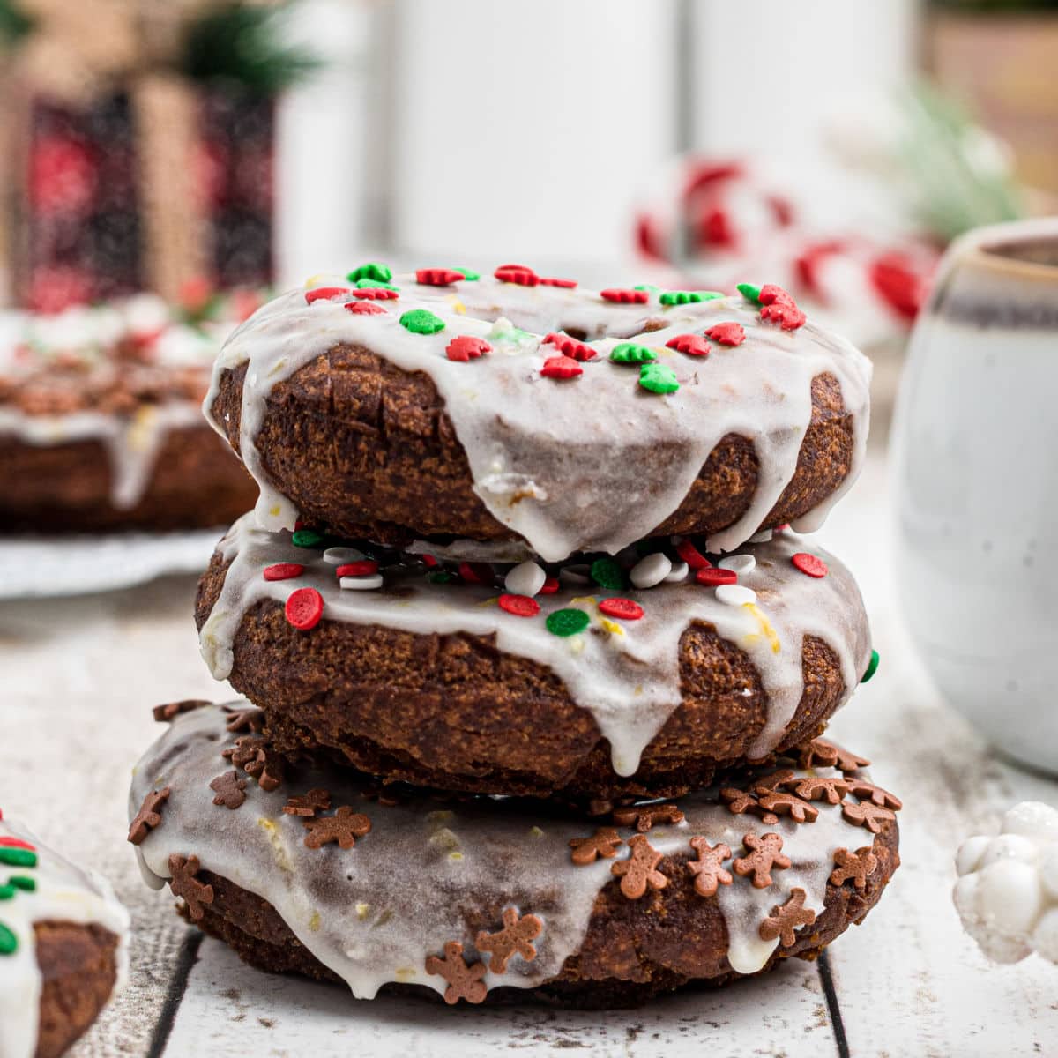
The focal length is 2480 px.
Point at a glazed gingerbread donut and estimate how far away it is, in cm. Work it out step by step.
Position in the image: (504, 873)
Endpoints: (139, 857), (880, 889)
Size in the image = sqrt((880 - 139)^2 + (889 - 857)^2) = 742 px
Actual size ≈ 8.9 cm
Distance from the camera = focal length * actual size / size in the image = 2480 * 8.9 / 742 = 29.7 cm
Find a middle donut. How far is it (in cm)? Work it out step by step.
Position in the image: (534, 658)
Endpoints: (201, 642), (868, 668)
Size in the image = sqrt((868 - 201)^2 + (668 - 642)^2) = 668 px
Actual size ≈ 7.9 cm
Distance from the camera = focal length * actual size / size in the image = 2480 * 7.9 / 668 = 29.3 cm
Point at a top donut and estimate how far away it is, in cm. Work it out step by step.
Position in the image: (539, 413)
Endpoints: (205, 402), (867, 423)
Size in the image = sqrt((867 - 205)^2 + (423 - 402)^2) = 662 px
Actual size ≈ 7.8 cm
Distance from the camera = focal length * actual size / size in the image = 2480 * 7.8 / 662 = 29.2 cm
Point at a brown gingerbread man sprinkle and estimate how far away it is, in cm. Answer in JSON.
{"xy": [647, 815], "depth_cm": 30.0}
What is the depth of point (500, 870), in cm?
29.4
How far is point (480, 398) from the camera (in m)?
0.284
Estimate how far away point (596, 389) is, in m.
0.287
